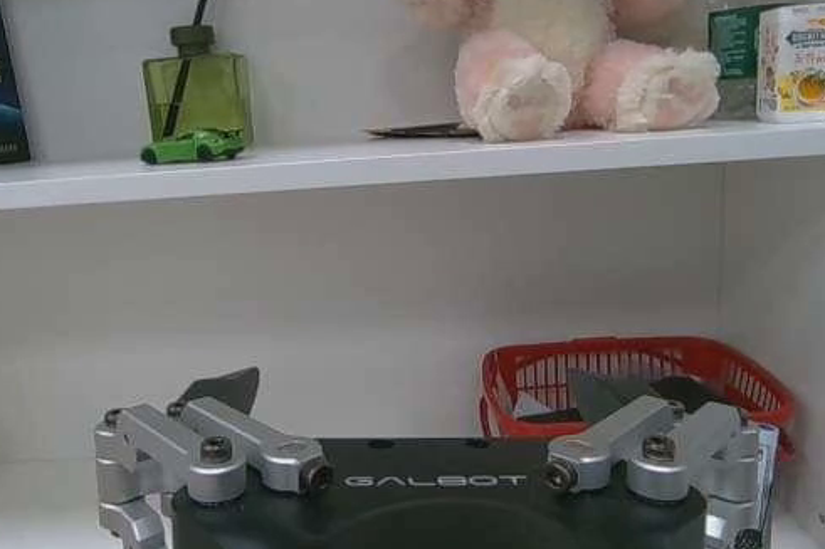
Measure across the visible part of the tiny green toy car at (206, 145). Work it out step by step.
Physical size: about 7.7 cm
Edge pixels: (143, 150), (245, 142)
Apparent size = sqrt((245 - 143)^2 + (150 - 142)^2) = 102 px
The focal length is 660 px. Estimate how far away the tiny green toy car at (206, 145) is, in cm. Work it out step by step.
Depth = focal length * physical size / apparent size = 660 * 7.7 / 102 = 49.8 cm
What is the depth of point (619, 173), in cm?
66.0
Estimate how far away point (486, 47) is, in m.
0.485
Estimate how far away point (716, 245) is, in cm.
67.5
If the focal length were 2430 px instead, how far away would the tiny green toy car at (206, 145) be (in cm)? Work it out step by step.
Depth = focal length * physical size / apparent size = 2430 * 7.7 / 102 = 183.4 cm
